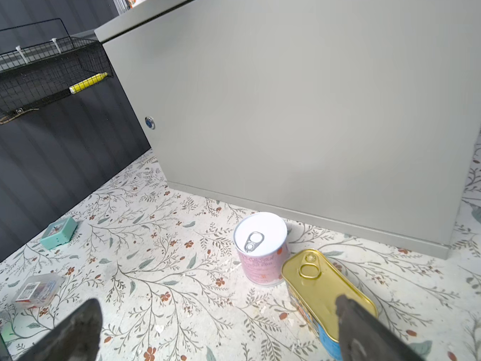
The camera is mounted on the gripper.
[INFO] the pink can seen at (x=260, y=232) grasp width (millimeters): 63
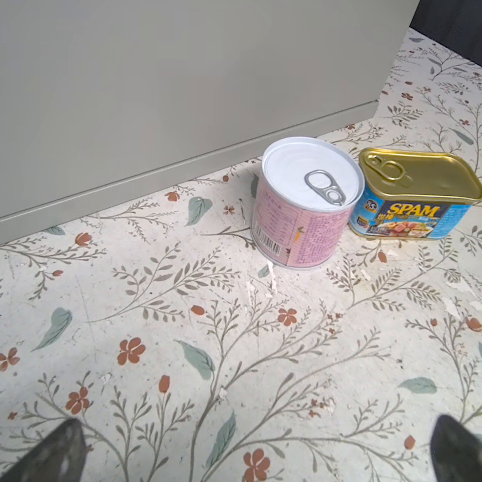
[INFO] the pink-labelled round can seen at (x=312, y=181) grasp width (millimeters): 66
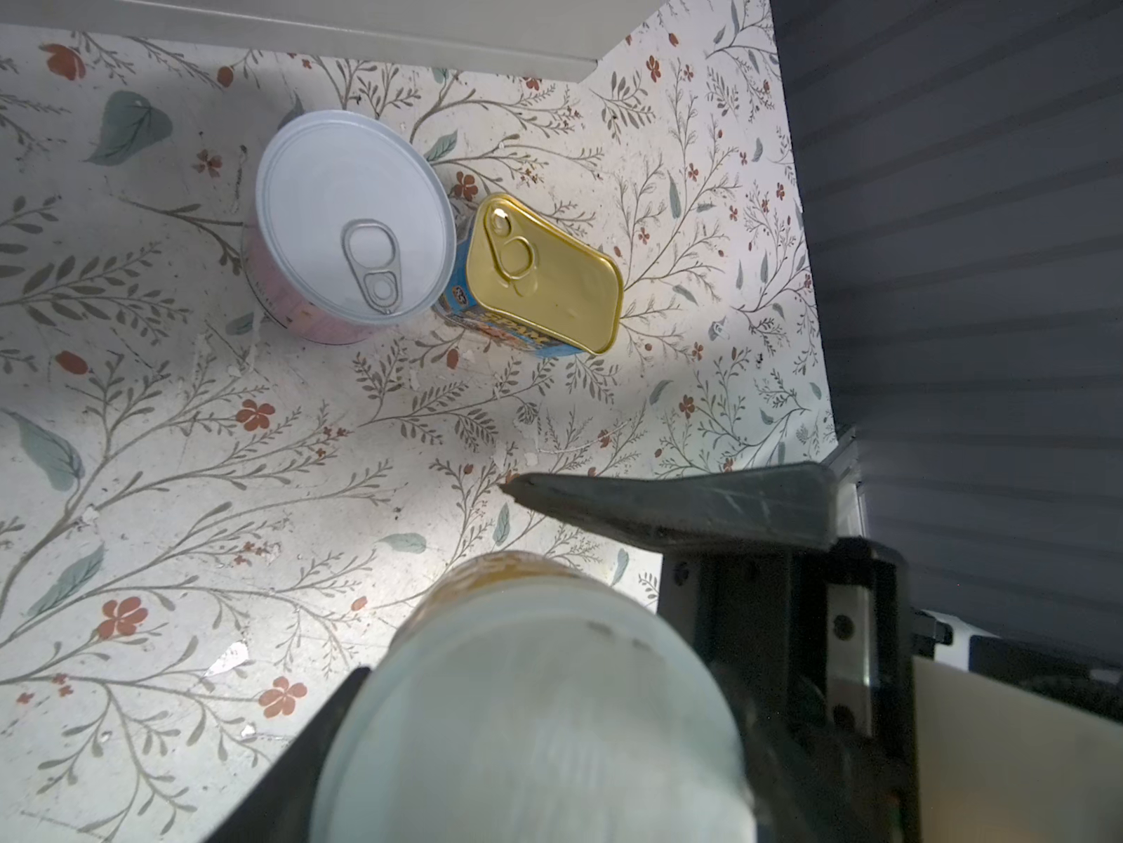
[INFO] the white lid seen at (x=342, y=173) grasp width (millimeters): 73
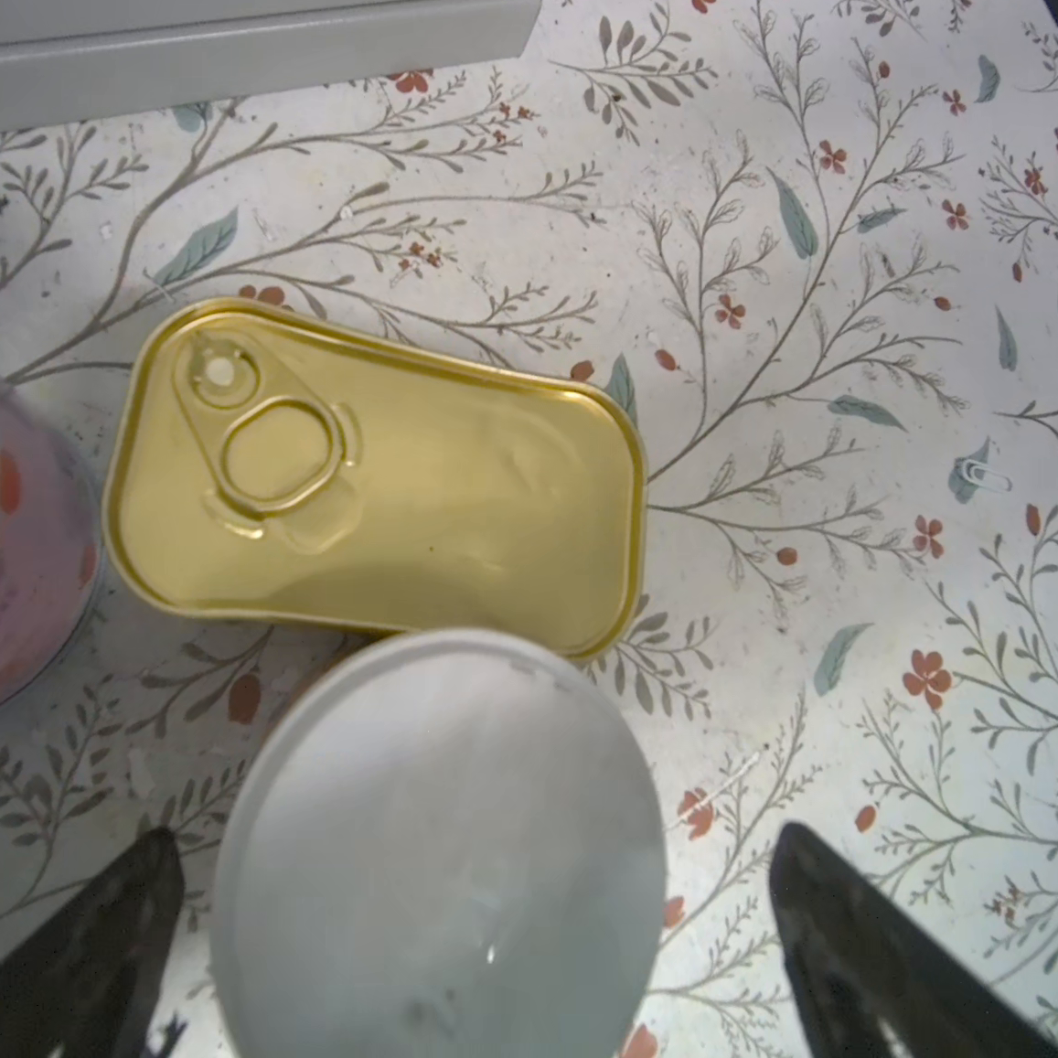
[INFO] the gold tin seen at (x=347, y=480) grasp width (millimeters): 52
